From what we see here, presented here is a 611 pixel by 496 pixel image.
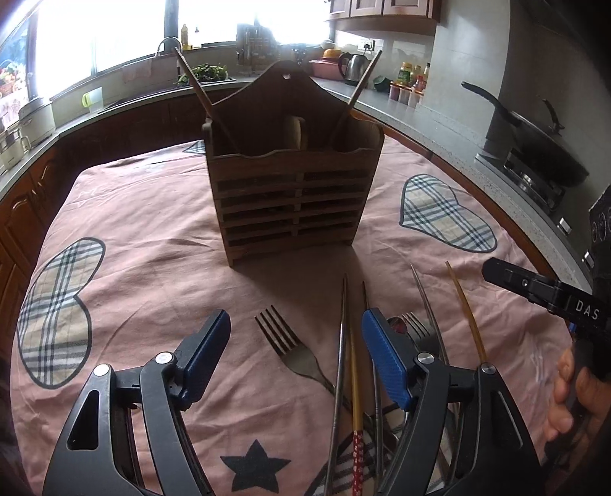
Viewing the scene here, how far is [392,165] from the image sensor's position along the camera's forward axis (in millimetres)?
427

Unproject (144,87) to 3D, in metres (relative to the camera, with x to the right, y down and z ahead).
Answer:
(-1.039, -1.128, 1.091)

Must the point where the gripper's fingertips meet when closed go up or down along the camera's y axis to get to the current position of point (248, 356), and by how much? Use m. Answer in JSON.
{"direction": "down", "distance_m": 0.048}

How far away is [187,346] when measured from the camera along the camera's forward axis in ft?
0.269

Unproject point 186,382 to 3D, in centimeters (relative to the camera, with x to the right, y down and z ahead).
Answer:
(-3.7, 4.5, 6.6)

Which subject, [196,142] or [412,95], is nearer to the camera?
[196,142]

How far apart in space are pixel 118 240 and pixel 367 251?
0.307 m

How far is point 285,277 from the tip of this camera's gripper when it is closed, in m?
0.098

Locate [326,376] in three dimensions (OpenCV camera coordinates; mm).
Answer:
(25, 97, 163)

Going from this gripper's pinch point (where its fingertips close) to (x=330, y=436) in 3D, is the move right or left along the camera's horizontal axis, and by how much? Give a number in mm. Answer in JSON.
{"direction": "right", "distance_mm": 26}

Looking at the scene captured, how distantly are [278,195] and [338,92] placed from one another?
930mm

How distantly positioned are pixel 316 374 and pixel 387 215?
23.4 centimetres

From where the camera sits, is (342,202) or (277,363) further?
(342,202)

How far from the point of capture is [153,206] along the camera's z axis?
28.8cm

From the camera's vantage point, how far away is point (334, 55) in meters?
1.229

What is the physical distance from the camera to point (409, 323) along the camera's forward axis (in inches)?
7.68

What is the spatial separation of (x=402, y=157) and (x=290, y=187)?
0.399m

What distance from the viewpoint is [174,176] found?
345mm

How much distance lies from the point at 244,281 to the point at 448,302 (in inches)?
8.56

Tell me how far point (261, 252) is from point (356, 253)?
104mm

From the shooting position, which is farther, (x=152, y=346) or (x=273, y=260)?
(x=273, y=260)

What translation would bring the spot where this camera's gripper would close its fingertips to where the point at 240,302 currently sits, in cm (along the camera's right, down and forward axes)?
(-4.8, 1.1, 7.3)

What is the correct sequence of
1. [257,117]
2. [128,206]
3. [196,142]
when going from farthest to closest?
[196,142] > [128,206] > [257,117]

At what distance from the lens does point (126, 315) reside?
17.4 cm

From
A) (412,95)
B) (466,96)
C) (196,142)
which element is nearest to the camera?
(196,142)

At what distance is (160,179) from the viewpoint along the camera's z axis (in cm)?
34.1

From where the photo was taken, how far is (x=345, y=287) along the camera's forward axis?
22.1 cm
